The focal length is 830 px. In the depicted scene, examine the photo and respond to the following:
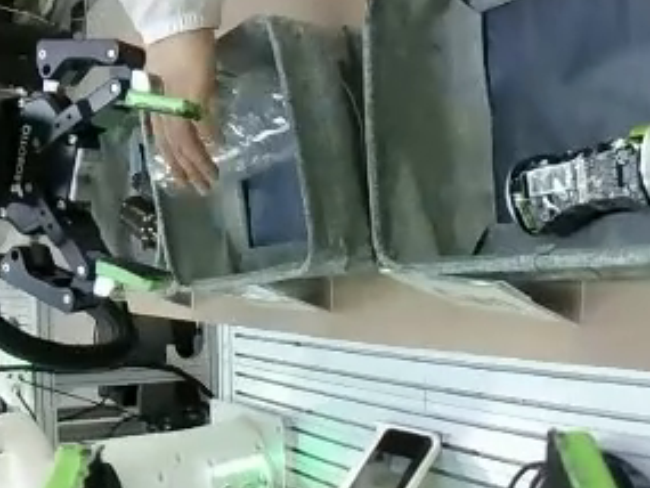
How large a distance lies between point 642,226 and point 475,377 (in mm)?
369

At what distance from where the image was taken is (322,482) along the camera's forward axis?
41.05 inches

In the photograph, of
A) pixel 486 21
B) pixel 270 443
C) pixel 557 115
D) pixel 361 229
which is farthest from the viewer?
pixel 270 443

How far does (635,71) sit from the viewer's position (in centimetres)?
47.4

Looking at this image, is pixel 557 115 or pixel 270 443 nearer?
pixel 557 115

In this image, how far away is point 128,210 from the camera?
1117 mm

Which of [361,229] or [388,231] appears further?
[361,229]

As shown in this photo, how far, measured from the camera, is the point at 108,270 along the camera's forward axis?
1.414 feet

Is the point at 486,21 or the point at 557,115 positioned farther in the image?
the point at 486,21

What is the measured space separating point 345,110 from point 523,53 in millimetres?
172

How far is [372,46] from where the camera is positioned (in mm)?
577

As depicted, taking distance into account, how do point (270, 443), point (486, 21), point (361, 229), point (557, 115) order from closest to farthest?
point (557, 115)
point (486, 21)
point (361, 229)
point (270, 443)

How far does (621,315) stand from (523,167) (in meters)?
0.113

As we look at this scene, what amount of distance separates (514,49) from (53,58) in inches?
12.45

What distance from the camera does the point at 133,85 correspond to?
0.418 metres

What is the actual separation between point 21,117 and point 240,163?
1.559ft

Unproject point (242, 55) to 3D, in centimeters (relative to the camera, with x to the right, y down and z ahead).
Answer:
(-7.5, -17.2, 73.4)

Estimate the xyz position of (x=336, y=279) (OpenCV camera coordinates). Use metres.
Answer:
(0.011, 0.033, 0.773)

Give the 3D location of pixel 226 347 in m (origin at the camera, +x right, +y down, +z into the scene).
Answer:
(-0.155, 0.164, 1.282)

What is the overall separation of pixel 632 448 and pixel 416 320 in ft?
0.701

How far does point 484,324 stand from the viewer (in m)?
0.599

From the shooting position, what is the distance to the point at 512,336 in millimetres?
576

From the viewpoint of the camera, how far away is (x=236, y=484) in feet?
3.628
